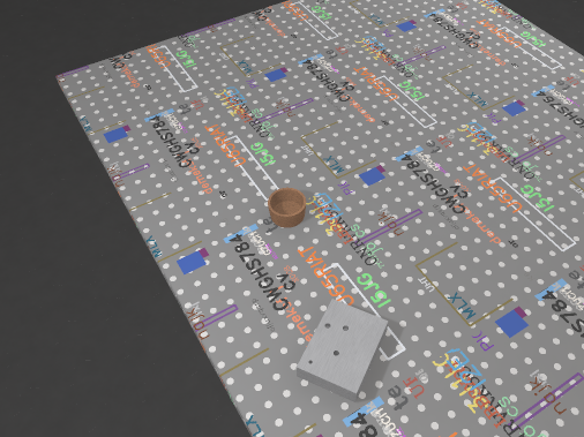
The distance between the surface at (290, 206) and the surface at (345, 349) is 322 mm.
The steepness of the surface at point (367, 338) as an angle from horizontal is 0°.
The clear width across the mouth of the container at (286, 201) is 62 mm.
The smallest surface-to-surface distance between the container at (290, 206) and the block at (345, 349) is 183 mm.
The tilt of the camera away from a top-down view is 39°.
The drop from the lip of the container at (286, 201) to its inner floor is 30 mm.
